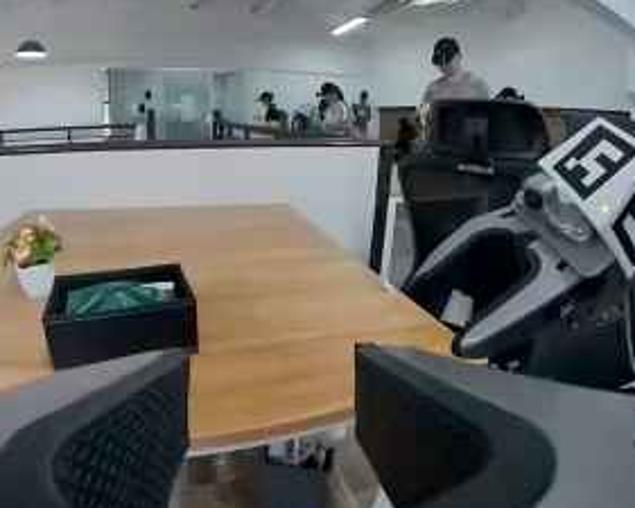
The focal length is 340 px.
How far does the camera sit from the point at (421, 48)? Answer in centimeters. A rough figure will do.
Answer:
495 centimeters
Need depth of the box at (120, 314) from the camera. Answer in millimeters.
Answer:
412 millimeters
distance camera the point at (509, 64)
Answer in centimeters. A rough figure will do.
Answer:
397 centimeters
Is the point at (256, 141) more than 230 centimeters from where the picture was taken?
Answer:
no
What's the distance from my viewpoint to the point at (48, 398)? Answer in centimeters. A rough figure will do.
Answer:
6 centimeters
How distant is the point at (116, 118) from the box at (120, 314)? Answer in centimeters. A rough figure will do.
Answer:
619 centimeters
